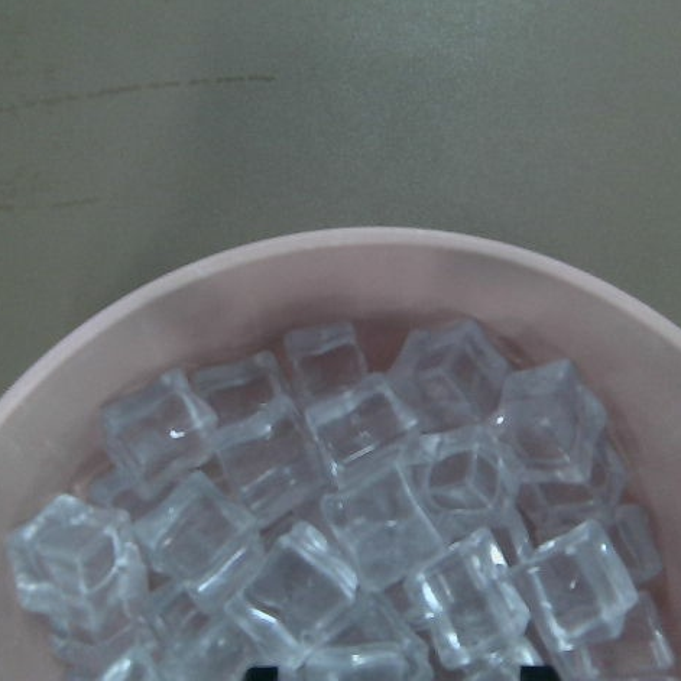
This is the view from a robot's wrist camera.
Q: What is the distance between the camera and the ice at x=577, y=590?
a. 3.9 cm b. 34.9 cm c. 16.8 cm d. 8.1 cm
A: c
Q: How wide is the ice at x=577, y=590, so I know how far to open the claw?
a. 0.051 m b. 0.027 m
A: b
